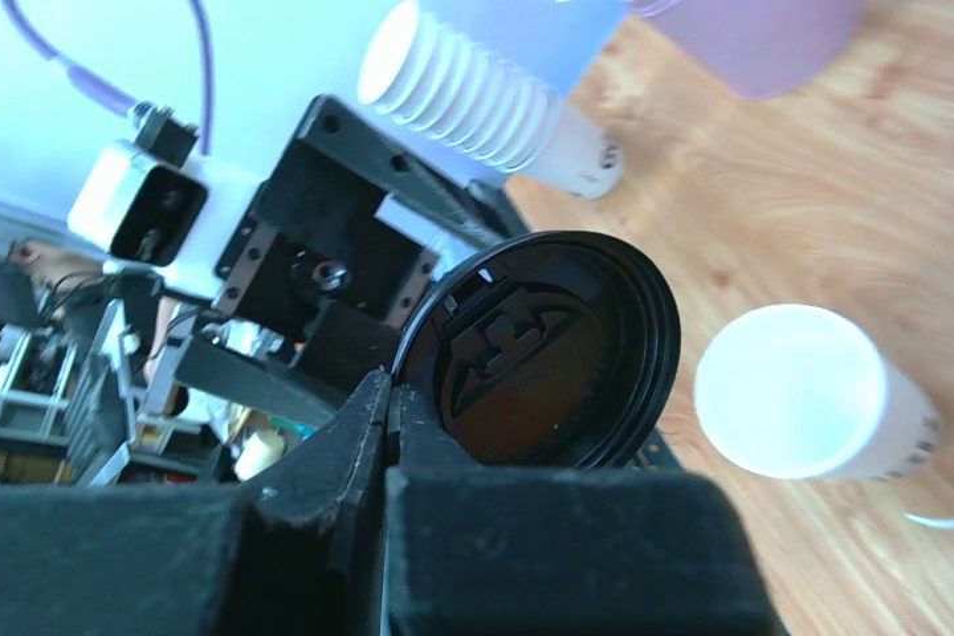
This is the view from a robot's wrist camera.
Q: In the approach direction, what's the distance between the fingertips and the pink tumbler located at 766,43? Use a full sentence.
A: Along the tool axis, the pink tumbler located at 766,43 sits beyond the tool tip by 33.6 cm.
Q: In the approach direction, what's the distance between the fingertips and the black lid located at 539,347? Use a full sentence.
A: Along the tool axis, the black lid located at 539,347 sits beyond the tool tip by 1.6 cm.
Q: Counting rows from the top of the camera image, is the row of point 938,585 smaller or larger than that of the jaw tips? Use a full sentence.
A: The row number is larger for point 938,585.
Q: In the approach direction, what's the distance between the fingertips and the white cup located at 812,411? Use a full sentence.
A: Along the tool axis, the white cup located at 812,411 sits beyond the tool tip by 8.0 cm.
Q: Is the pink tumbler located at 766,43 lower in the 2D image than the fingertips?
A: No.
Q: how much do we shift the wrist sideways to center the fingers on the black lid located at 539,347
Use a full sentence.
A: Relative to the jaws, the side-to-side position of the black lid located at 539,347 is 4.2 cm to the right.
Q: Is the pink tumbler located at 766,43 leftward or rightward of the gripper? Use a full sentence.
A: The side of the gripper that the pink tumbler located at 766,43 is on is the right.
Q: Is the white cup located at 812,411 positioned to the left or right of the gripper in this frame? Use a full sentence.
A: Horizontally, the white cup located at 812,411 is offset from the gripper to the right.
